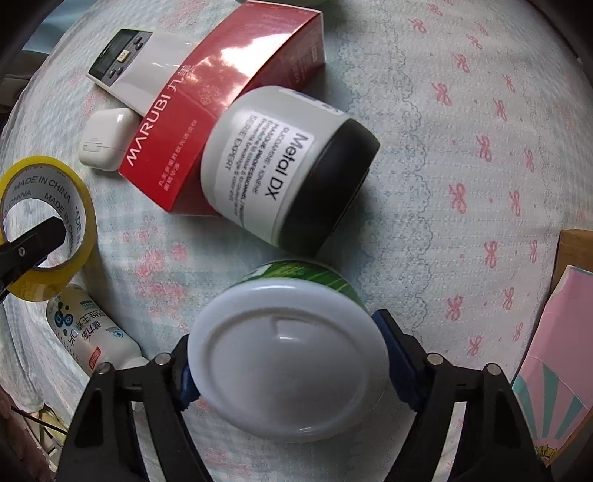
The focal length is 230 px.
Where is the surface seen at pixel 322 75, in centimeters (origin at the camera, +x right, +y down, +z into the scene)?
(1.3, -9.2, 9.1)

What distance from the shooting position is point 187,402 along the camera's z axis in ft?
0.204

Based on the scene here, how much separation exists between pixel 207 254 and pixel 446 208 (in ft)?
0.413

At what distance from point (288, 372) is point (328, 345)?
0.051ft

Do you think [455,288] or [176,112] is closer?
[176,112]

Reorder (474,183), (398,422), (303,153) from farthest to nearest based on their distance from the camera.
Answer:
(398,422) → (474,183) → (303,153)

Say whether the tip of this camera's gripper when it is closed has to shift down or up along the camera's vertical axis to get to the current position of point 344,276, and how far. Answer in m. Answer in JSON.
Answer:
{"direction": "up", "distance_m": 0.026}

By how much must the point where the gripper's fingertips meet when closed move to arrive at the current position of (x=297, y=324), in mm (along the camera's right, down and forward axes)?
(-1, -16, -67)

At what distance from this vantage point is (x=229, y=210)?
0.226ft

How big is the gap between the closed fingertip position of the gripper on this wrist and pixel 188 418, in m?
0.136

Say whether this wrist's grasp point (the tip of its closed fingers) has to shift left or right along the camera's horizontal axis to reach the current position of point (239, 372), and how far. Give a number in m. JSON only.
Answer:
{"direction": "left", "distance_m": 0.020}

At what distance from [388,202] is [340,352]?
72mm

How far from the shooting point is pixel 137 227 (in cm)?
11.4

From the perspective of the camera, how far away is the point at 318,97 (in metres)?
0.093

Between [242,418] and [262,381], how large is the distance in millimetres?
22

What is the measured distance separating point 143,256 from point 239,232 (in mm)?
67

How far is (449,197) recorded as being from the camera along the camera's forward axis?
95mm

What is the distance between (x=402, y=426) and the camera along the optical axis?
0.394 ft

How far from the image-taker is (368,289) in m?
0.107

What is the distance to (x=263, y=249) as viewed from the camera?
0.109 m

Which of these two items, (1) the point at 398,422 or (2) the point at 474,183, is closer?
(2) the point at 474,183

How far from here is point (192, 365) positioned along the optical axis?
0.066 meters

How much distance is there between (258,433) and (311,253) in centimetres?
7.3

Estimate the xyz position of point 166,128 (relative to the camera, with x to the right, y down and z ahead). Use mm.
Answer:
(-49, -47, 65)

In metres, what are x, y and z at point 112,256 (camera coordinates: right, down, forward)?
(-0.127, 0.002, 0.118)

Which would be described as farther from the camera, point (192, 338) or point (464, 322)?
point (464, 322)

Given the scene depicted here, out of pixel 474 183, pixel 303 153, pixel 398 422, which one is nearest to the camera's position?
pixel 303 153
